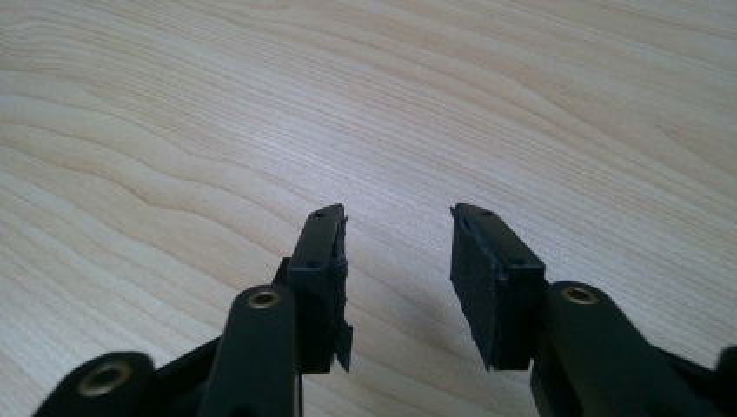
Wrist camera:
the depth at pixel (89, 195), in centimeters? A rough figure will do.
16 centimeters
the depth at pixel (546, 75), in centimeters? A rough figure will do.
17 centimeters
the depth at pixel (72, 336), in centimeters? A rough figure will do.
13 centimeters
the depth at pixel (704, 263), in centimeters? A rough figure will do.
13 centimeters
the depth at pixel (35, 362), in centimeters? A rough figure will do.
13 centimeters
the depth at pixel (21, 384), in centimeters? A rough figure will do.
13 centimeters
